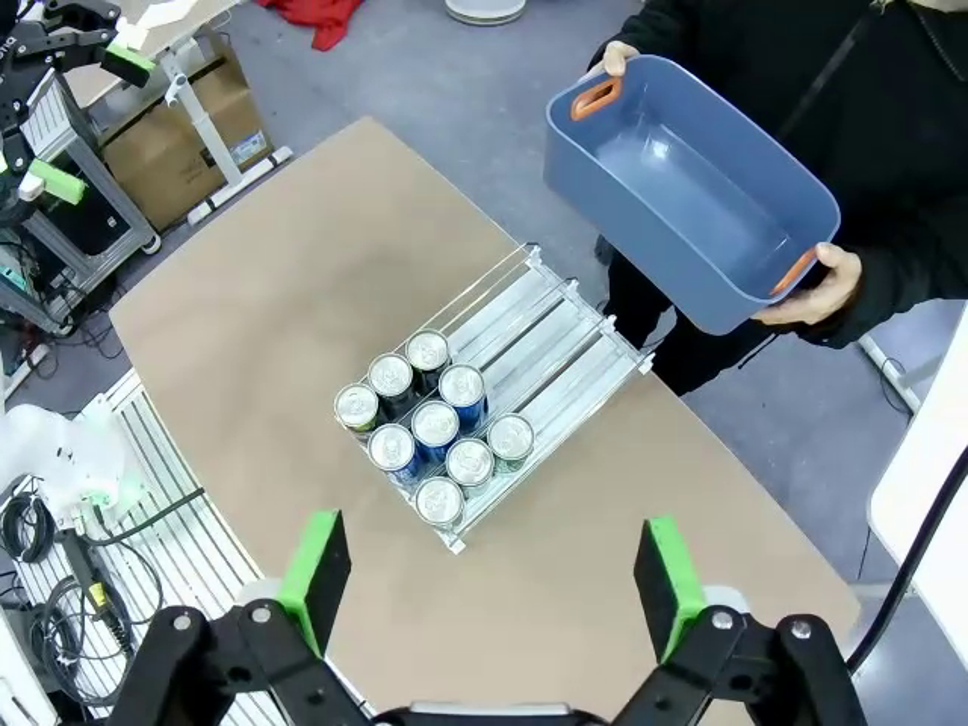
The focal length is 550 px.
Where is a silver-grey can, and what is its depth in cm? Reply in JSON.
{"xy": [508, 434], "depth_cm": 58.6}
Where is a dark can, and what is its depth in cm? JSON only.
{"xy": [462, 381], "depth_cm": 60.7}
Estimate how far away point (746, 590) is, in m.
0.654
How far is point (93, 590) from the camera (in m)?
0.721
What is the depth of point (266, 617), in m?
0.094
